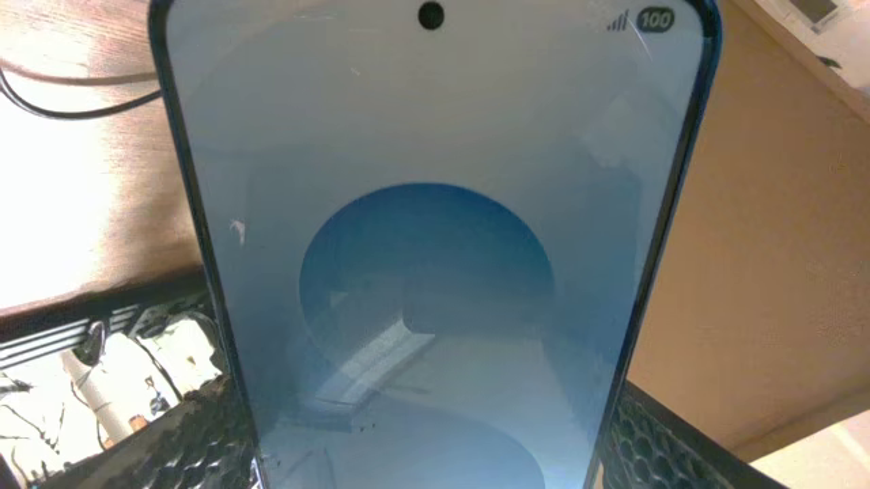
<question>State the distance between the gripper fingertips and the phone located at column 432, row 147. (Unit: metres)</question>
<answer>Approx. 0.057m</answer>
